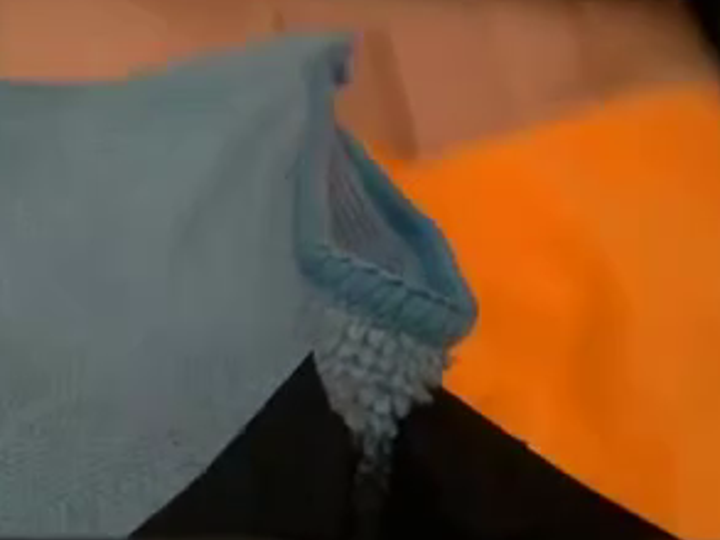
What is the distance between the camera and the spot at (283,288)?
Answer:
19.6 cm.
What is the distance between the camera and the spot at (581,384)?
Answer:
23.1 cm.
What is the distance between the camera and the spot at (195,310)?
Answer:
19.3 cm.
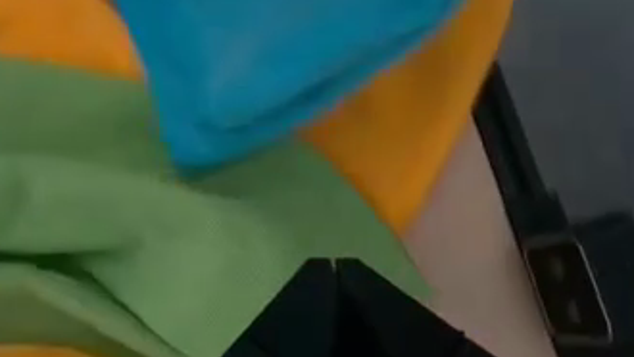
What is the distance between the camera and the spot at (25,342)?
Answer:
24.1 cm.
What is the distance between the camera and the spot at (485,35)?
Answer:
29.1 cm.
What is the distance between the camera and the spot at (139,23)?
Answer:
27.1 cm.
